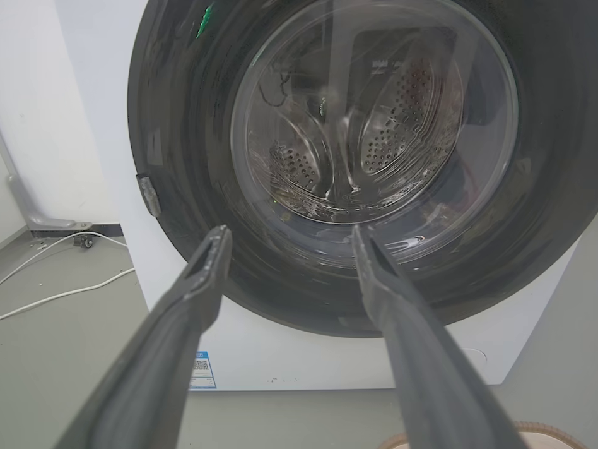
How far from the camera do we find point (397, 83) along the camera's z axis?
0.342 metres

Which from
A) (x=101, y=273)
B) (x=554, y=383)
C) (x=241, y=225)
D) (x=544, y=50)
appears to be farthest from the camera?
(x=101, y=273)

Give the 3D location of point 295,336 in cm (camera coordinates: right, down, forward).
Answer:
(-0.5, 17.4, 49.0)

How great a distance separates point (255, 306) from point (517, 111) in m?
0.367

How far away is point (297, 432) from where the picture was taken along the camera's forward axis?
548mm

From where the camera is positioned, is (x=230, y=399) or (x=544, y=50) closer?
(x=544, y=50)

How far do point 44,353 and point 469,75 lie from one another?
3.150ft

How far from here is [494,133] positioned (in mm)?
321

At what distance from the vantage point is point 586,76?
0.262m

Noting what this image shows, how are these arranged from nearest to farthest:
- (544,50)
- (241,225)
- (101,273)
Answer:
(544,50) < (241,225) < (101,273)

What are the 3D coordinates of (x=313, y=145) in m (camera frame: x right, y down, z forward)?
(0.019, -0.100, 0.388)

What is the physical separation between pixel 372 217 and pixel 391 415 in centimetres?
37.6

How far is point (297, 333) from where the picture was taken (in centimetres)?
48.7

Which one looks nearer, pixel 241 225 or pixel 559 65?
pixel 559 65

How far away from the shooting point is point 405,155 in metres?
0.397

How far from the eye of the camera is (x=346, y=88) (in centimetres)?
34.6

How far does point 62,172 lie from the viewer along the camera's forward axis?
88.5 centimetres

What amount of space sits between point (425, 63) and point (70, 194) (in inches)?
40.42

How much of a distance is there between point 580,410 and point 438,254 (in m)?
0.472

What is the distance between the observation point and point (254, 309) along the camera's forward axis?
1.358 feet

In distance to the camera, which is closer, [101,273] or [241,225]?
[241,225]

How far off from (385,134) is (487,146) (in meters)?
0.114

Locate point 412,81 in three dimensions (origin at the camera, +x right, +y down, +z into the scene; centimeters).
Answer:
(12.7, -15.9, 33.8)
